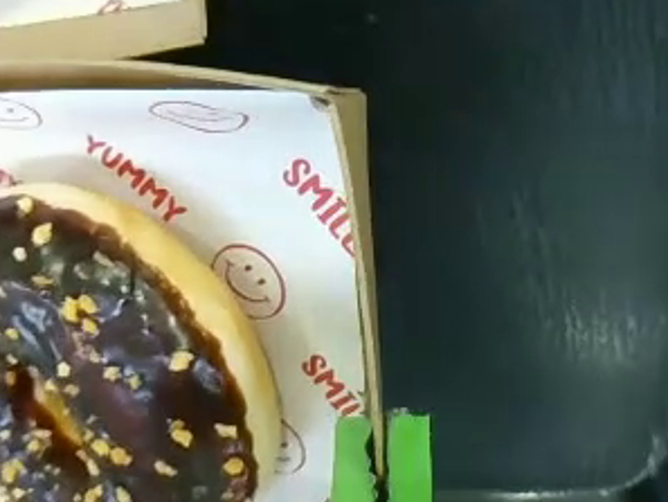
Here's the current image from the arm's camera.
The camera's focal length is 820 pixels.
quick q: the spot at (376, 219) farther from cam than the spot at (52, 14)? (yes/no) Yes
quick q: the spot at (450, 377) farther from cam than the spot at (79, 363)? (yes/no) Yes
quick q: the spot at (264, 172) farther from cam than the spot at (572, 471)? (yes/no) No
